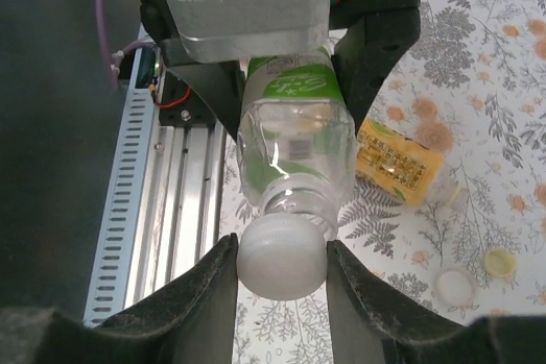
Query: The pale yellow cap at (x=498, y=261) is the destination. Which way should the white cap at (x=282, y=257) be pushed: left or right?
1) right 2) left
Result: 1)
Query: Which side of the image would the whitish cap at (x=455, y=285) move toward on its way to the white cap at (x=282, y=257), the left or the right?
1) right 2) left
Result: 2)
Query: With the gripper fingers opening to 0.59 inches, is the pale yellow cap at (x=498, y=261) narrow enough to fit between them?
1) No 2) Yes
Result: 1)
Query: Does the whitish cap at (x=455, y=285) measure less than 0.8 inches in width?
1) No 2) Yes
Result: 1)
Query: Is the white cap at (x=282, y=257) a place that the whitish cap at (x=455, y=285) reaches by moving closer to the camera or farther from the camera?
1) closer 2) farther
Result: 1)
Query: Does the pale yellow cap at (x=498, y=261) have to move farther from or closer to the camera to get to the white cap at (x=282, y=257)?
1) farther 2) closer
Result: 2)
